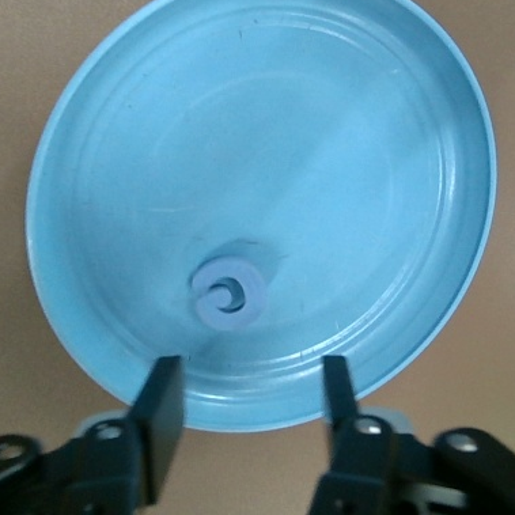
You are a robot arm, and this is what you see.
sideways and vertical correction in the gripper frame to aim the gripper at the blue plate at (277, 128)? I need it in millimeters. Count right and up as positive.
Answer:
(8, 79)
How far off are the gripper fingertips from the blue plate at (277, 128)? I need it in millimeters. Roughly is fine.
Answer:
106
